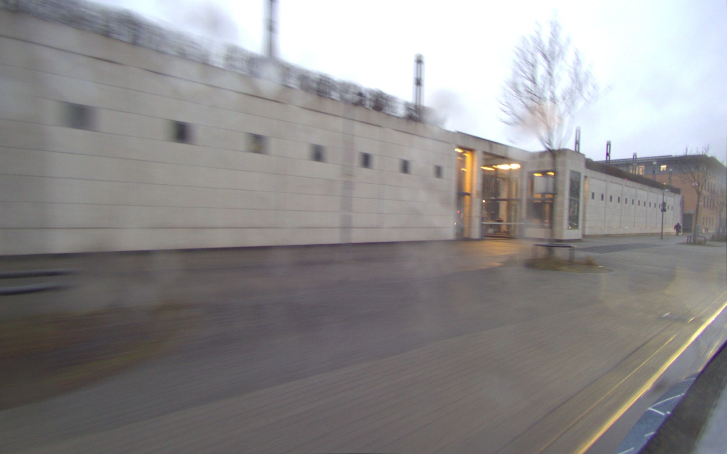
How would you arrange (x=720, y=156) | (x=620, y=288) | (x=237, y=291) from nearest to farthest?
(x=620, y=288), (x=237, y=291), (x=720, y=156)

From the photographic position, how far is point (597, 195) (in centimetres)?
3279

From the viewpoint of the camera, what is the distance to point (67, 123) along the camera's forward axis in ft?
30.5

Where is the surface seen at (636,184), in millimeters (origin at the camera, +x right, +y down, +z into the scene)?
(29566, -3916, 39997)

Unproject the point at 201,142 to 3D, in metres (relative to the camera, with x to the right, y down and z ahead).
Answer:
(-4.74, -2.35, 11.36)

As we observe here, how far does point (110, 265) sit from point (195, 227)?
313 centimetres

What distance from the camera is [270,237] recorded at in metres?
12.9

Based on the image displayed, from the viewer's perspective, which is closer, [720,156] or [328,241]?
[328,241]

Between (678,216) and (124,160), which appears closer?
(124,160)

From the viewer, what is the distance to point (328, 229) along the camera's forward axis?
14439mm

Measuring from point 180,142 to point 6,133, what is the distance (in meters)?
3.73

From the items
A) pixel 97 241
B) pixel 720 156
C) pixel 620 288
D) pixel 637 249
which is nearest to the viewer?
pixel 620 288

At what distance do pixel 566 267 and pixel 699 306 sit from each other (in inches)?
159

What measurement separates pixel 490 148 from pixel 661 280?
43.6ft

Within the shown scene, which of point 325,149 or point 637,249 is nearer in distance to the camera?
point 325,149

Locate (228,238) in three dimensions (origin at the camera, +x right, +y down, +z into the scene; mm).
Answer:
(-4137, 469, 11963)

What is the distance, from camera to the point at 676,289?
27.7 feet

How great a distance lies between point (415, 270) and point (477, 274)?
1527 mm

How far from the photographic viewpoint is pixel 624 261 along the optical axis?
1338 centimetres

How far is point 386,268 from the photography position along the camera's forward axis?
9.53 m

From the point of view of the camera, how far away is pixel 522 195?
25000mm

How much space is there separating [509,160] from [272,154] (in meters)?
18.5

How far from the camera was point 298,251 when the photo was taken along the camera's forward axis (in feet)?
39.6
